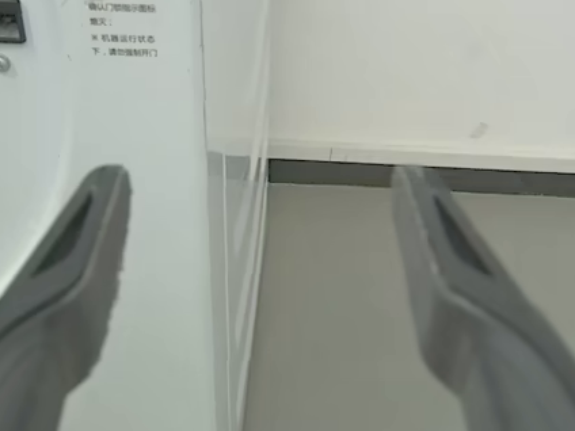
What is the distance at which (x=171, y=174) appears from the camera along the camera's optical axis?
330mm

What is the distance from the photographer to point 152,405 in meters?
0.44

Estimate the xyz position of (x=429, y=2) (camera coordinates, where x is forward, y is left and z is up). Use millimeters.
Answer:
(870, -185, 283)

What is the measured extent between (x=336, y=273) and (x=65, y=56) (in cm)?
63.7

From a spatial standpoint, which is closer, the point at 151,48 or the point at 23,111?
the point at 151,48

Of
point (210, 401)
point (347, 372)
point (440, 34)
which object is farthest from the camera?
point (440, 34)

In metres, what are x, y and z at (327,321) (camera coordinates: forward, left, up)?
(0.824, -0.045, -0.125)

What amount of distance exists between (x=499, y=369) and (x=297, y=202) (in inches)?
36.82

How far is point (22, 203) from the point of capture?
1.213 ft

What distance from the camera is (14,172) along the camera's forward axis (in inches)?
14.10

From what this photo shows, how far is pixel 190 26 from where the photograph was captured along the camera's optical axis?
28.3cm

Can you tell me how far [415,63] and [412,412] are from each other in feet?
1.52

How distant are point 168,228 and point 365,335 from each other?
0.50 m

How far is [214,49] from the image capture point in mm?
325

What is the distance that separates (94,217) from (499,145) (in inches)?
37.83

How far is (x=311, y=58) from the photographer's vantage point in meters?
0.93

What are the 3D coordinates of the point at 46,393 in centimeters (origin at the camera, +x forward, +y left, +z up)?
(7.9, 2.8, -2.1)

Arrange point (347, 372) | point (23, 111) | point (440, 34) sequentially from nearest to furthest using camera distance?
point (23, 111)
point (347, 372)
point (440, 34)

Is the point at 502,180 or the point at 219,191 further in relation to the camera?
the point at 502,180

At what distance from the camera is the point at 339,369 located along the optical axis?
76.7 centimetres

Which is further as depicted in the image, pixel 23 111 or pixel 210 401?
pixel 210 401

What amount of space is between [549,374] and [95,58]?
0.855ft

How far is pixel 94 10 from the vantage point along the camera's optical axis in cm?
27.9
